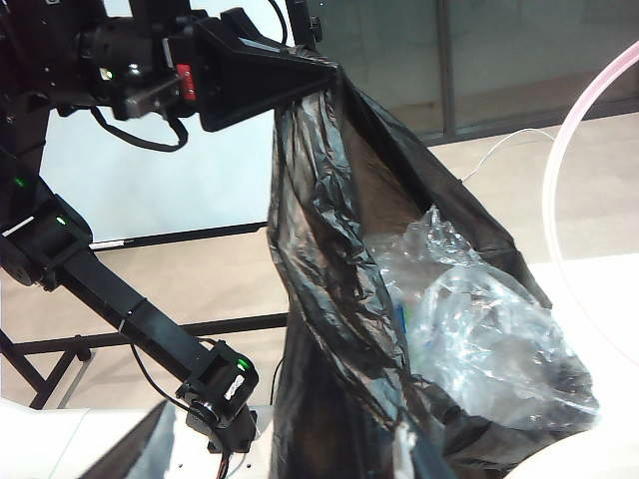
What's the sideways correction so the jaws line up with the crinkled black garbage bag at column 353, row 175? 2 centimetres to the right
What's the approach distance from the fingertips to the crinkled black garbage bag at column 353, row 175? 20 centimetres
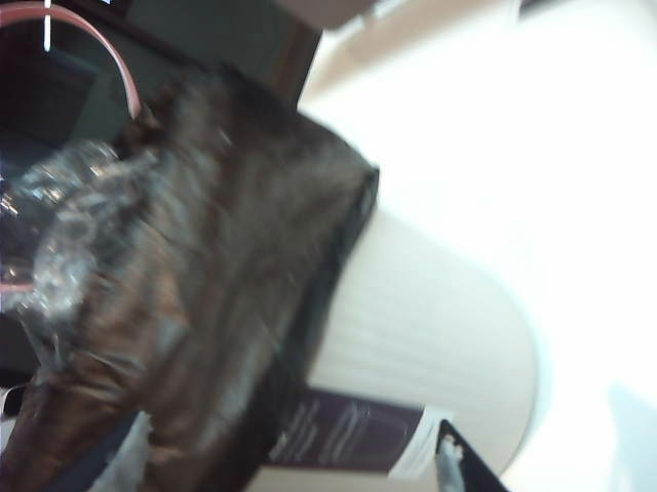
What's the sideways correction so the jaws line up with the black garbage bag at column 183, row 246? 4 centimetres to the left
What's the approach distance from the fingertips to the black garbage bag at column 183, row 246? 6 centimetres
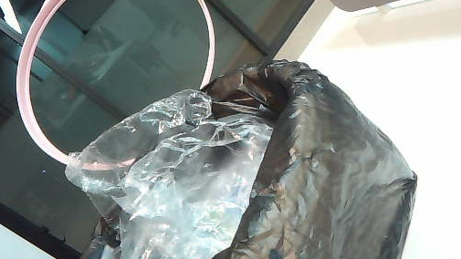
What's the sideways correction so the jaws line up with the crinkled black garbage bag at column 331, row 205? 6 centimetres to the right
What's the approach distance from the fingertips to the crinkled black garbage bag at column 331, row 205? 8 centimetres
